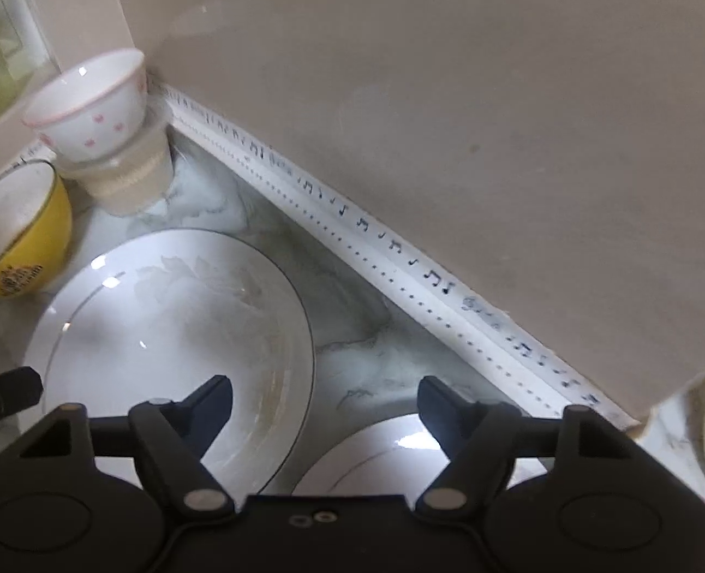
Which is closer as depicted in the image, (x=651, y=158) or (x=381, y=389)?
(x=651, y=158)

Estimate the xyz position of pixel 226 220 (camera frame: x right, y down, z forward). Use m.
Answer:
(-0.105, -0.056, 0.326)

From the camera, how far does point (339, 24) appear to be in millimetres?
141

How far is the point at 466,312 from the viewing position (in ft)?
0.670

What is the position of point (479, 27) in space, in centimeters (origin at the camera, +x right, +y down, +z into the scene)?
(4.0, -7.9, 10.2)

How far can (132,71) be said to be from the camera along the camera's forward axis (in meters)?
0.246

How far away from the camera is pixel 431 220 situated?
0.188 meters

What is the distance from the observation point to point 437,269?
0.684 ft

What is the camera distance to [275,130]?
239 mm

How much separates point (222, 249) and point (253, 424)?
0.404 ft

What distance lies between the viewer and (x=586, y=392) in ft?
0.556

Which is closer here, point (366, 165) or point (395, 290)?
point (366, 165)

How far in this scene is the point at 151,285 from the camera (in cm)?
29.0

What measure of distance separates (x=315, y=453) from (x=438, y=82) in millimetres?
201

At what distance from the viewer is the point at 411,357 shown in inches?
9.90

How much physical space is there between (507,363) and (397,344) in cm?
8.3

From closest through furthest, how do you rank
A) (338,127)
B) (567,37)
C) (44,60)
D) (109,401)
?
(567,37) → (338,127) → (109,401) → (44,60)

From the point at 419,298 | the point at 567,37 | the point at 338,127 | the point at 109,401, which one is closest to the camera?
the point at 567,37

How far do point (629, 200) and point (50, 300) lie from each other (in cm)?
39.6

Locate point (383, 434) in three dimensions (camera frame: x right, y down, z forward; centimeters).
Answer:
(1.8, 8.5, 22.3)

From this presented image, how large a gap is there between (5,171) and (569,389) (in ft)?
1.624

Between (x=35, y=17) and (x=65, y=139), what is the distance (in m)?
0.186
